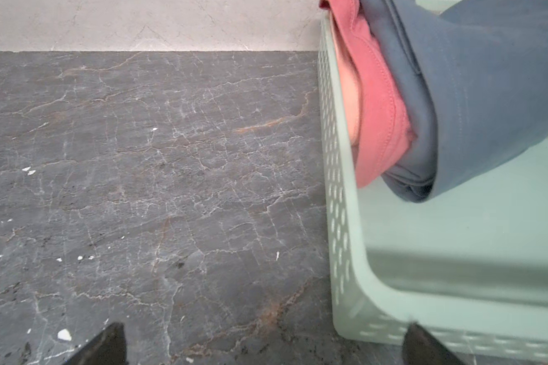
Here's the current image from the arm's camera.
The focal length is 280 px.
With the gripper as reference, the mint-green basket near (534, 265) sits to the right.
Moving straight along its axis, the tool tip reaches the level of the mint-green basket after 9 cm.
